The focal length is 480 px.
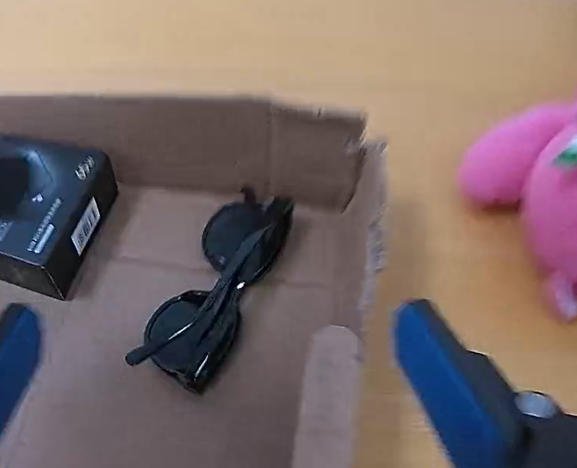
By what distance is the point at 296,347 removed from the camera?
0.885 feet

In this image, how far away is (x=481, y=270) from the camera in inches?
12.40

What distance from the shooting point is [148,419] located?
0.238 meters

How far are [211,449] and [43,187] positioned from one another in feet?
0.632

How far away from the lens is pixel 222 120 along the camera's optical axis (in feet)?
0.964

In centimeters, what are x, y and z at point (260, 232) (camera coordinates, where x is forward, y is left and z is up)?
(29.4, 1.7, 0.1)

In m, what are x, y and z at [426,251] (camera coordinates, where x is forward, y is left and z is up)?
(0.324, -0.096, -0.014)

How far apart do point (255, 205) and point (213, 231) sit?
3.4 cm

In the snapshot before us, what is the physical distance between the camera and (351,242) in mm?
293

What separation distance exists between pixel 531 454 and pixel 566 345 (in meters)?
0.264

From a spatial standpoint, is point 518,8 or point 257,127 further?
point 518,8

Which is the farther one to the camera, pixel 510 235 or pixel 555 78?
pixel 555 78

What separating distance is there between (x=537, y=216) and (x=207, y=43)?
0.373 meters

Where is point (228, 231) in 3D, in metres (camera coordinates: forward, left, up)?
(0.309, 0.039, 0.002)

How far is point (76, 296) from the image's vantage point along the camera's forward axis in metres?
0.279

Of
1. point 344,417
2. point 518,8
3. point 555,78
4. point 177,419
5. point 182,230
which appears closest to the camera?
point 344,417

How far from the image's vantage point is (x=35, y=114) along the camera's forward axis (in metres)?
0.295

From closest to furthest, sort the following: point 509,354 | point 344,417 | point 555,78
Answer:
point 344,417
point 509,354
point 555,78

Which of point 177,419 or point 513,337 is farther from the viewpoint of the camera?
point 513,337

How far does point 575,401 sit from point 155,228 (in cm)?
30.6

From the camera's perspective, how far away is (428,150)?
1.265 ft

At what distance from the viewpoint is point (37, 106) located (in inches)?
11.47

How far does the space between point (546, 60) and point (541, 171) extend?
296 mm
